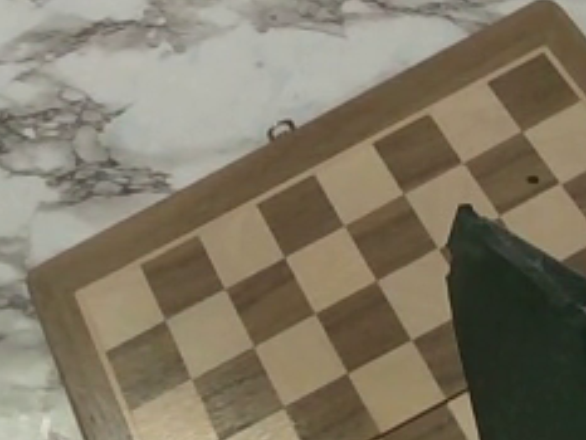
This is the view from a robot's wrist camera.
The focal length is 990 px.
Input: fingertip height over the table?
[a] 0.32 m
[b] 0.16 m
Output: a
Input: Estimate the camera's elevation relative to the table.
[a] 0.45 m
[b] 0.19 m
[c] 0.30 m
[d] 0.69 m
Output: a
